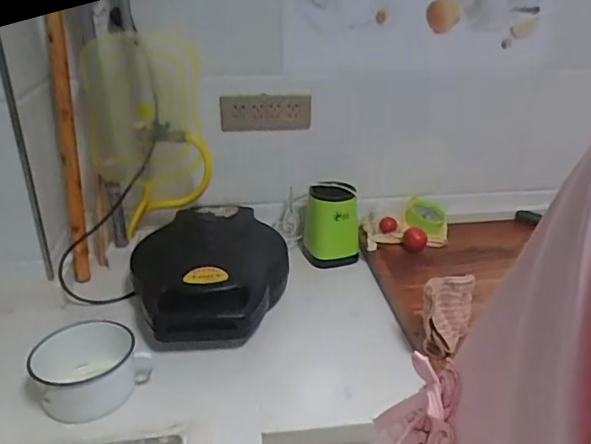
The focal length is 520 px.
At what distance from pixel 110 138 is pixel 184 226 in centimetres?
23.4

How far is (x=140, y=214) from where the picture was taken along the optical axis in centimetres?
116.8

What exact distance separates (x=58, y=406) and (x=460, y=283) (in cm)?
63.9

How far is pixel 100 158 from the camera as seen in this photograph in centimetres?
106.7

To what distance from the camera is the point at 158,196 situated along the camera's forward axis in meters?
1.145

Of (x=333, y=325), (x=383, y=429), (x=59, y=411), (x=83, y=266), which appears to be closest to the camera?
(x=383, y=429)

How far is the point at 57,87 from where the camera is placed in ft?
3.331

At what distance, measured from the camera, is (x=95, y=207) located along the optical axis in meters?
1.130

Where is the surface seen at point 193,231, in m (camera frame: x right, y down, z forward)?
(-0.204, 0.019, 1.048)

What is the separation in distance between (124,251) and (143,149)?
23.2 centimetres

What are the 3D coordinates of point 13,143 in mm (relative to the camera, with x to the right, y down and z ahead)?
(-484, -135, 897)

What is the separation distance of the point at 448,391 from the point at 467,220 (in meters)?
1.221

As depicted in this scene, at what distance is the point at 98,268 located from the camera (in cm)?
116.0

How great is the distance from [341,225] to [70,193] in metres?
0.584

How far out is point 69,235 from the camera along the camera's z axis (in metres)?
1.121

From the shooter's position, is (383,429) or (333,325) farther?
(333,325)

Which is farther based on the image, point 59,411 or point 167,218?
point 167,218

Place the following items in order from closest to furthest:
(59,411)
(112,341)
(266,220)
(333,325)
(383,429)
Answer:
1. (383,429)
2. (59,411)
3. (112,341)
4. (333,325)
5. (266,220)

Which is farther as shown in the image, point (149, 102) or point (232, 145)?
point (232, 145)

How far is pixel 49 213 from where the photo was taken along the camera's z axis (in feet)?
3.514

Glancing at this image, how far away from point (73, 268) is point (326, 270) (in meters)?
0.549

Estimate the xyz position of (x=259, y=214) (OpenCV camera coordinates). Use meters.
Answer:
(-0.090, -0.018, 1.286)

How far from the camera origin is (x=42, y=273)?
1012mm
